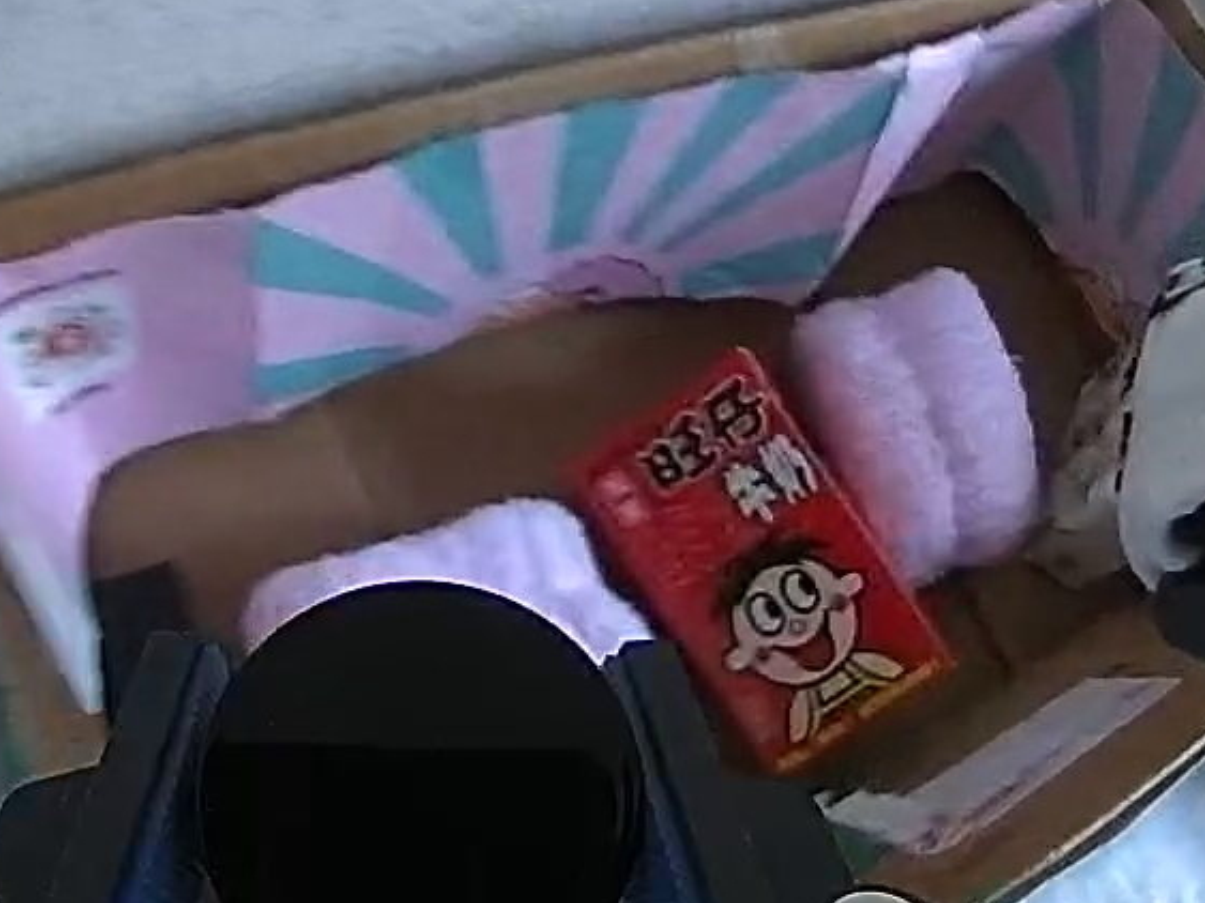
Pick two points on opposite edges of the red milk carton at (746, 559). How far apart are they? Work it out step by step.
Actual size: about 8.3 cm
Opposite edges: (649, 414), (861, 732)
Apparent size = sqrt((861 - 649)^2 + (732 - 414)^2) = 382 px
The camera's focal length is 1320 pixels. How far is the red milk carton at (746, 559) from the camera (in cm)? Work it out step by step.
Distance from the camera = focal length * actual size / apparent size = 1320 * 8.3 / 382 = 28.7 cm
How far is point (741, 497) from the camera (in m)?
0.273
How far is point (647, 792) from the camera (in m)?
0.102
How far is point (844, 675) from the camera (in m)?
0.267
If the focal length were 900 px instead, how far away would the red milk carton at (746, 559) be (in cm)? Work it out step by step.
Distance from the camera = focal length * actual size / apparent size = 900 * 8.3 / 382 = 19.6 cm
